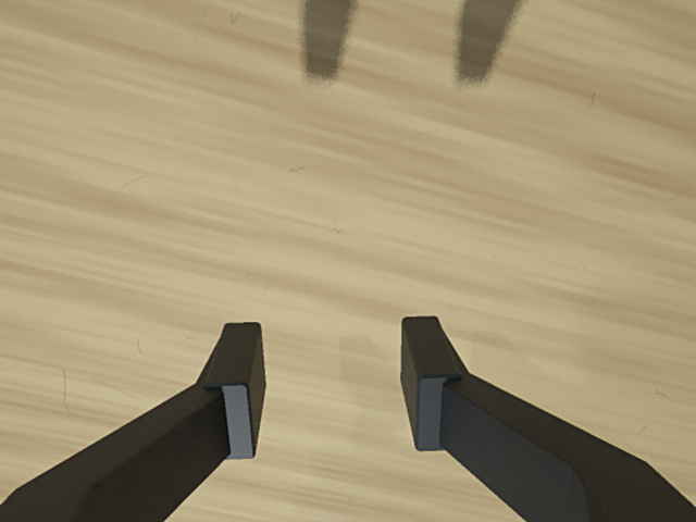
**Tell me the distance from the viewpoint to the point at <77, 393>.**
About 175 millimetres.

**How do the point at <400, 451> and the point at <683, 231> compare, which is closer to the camera?**
The point at <683, 231>.

**I want to know how far the point at <510, 104> is from the camera.**
About 143 millimetres.

**distance from the point at <400, 451> to the point at <98, 173>?**
About 122 millimetres.

**How far is the point at <98, 173> from me, looking through this camera?**
About 149 millimetres.

